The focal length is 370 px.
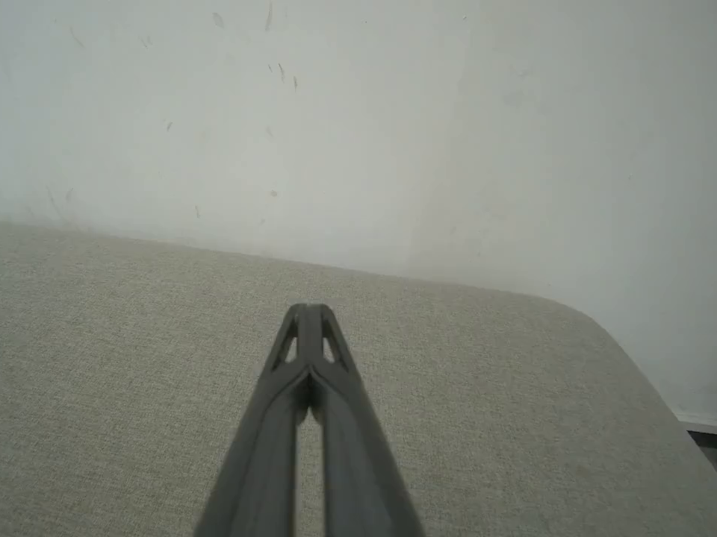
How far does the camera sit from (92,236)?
423 mm

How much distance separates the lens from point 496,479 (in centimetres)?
25.8

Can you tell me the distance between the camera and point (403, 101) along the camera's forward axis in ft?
1.485

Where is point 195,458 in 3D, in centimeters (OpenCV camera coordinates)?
(-10.4, 12.3, 22.4)

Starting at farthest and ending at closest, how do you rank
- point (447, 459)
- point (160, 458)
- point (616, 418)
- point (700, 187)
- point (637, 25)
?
point (700, 187) > point (637, 25) > point (616, 418) > point (447, 459) > point (160, 458)

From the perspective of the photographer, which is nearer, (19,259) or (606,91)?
(19,259)

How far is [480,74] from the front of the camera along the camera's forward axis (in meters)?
0.435

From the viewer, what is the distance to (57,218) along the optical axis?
22.59 inches

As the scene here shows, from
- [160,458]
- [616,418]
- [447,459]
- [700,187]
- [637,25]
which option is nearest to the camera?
[160,458]

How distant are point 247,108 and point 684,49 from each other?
1.620 ft

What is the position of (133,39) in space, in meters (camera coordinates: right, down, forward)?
(-0.277, -0.286, 0.415)

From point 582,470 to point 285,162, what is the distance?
45.0 centimetres

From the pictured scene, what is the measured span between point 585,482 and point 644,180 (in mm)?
395

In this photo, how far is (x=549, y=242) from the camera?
551 mm

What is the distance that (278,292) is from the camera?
0.389 m

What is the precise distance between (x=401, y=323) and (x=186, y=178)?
38.0 cm

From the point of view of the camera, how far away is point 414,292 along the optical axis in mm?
440

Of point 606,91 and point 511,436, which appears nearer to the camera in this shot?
point 511,436

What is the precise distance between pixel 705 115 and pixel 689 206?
0.384 ft

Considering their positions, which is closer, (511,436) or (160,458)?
(160,458)

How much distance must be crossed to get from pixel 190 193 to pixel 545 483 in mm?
537

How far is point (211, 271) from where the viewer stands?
39.9 centimetres

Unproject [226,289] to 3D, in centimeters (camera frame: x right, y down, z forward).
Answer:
(-13.9, 2.3, 37.6)
